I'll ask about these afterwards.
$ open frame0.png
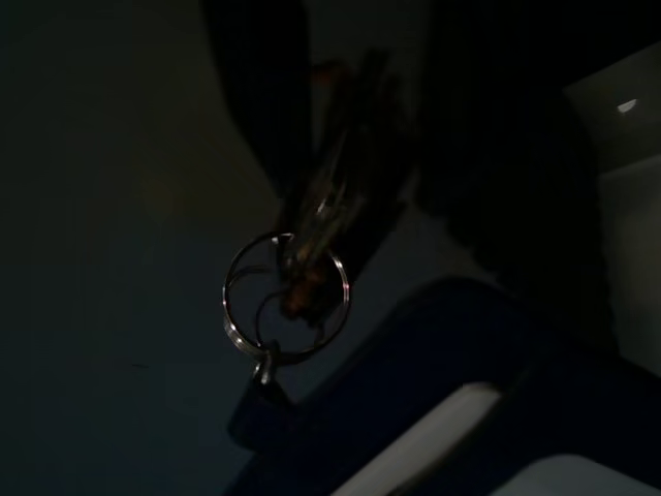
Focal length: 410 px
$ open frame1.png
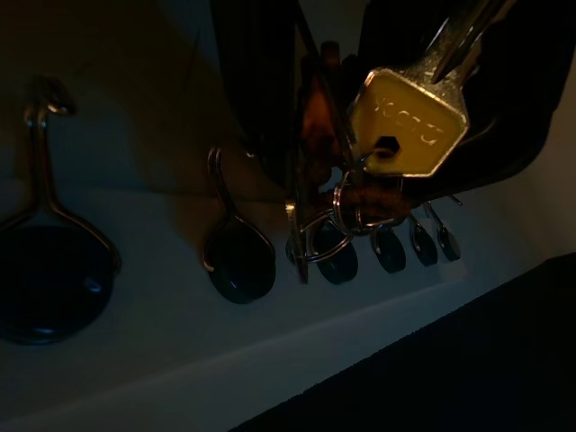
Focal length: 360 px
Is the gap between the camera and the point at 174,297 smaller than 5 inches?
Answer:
Yes
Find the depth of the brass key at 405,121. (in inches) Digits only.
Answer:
2.9
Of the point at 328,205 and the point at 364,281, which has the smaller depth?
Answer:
point at 328,205
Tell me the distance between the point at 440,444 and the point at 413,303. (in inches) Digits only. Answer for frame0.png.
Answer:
1.0
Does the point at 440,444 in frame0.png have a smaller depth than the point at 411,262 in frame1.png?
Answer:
Yes
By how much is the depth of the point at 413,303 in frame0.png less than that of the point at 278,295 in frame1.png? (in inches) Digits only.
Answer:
1.6
